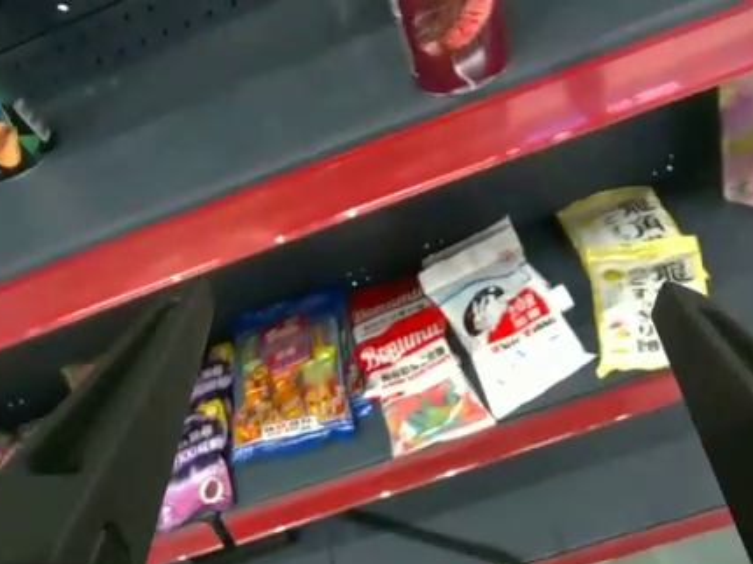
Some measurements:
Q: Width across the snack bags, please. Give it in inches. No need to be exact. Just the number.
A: 5
